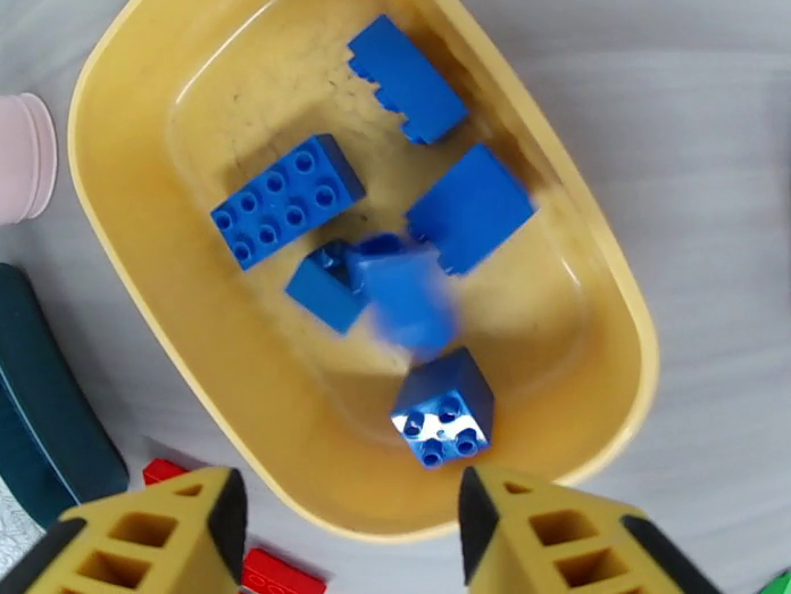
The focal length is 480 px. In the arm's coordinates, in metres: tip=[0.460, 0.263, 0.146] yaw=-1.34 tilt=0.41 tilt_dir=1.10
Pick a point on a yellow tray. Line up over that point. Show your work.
Yellow tray: at (125, 278)
Going straight down, the gripper lands at: (454, 307)
Error right in the picture ≈ -0.123 m
Error up in the picture ≈ 0.020 m
Picture right, in the arm's axes = (cos(yaw), sin(yaw)) = (cos(-1.34), sin(-1.34)) = (0.229, -0.973)
Picture up, in the arm's axes = (-sin(yaw), cos(yaw)) = (0.973, 0.229)
Move = error right × picture right + error up × picture up = -0.123 × (0.229, -0.973) + 0.020 × (0.973, 0.229) = (-0.009, 0.124) m
New position = tip + move = (0.460, 0.263) + (-0.009, 0.124) = (0.451, 0.387) m
Length of the move = √((-0.009)² + 0.124²) = 0.124 m
Lined up already (within 0.02 m)? 0.124 ≥ 0.02, so no
